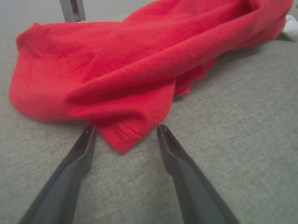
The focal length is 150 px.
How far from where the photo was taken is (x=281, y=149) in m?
0.12

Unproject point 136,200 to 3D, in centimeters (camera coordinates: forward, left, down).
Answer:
(8.6, 0.7, 5.2)

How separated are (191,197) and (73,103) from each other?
0.08 m

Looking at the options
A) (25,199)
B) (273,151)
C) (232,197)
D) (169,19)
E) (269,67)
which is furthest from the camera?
(269,67)

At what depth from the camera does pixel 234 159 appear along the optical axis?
11.1 cm

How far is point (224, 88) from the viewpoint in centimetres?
15.3

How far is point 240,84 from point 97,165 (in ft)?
0.50

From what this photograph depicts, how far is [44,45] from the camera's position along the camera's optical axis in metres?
0.15

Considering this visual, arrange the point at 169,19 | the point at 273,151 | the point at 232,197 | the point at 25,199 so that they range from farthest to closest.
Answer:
the point at 169,19 → the point at 273,151 → the point at 232,197 → the point at 25,199

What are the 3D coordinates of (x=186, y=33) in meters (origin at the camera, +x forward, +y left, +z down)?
(0.114, -0.026, -0.056)

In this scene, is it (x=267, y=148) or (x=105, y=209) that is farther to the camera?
(x=267, y=148)

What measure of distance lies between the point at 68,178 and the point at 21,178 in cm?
4.8

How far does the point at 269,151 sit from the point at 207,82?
75 mm

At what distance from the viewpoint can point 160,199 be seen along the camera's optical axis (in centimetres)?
8.9

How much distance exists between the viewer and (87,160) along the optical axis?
0.08m

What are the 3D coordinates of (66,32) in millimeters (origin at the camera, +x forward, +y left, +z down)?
(150, 86, -83)

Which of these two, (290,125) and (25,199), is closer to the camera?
(25,199)

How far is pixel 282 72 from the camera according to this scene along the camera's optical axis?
18.3cm

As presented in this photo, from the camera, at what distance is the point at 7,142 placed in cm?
9.3

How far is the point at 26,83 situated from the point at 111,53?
0.263 ft

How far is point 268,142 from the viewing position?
0.406 feet

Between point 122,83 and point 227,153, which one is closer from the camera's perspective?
point 122,83

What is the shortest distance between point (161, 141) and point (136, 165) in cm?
2.3
